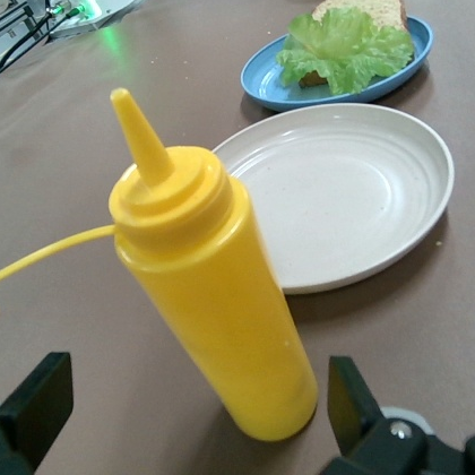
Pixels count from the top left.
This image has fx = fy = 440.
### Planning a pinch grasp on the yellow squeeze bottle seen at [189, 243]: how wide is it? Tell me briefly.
4.1 centimetres

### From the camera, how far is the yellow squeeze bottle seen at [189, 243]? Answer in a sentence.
The depth is 12.8 centimetres.

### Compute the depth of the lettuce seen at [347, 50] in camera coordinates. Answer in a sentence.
It's 43.5 centimetres away.

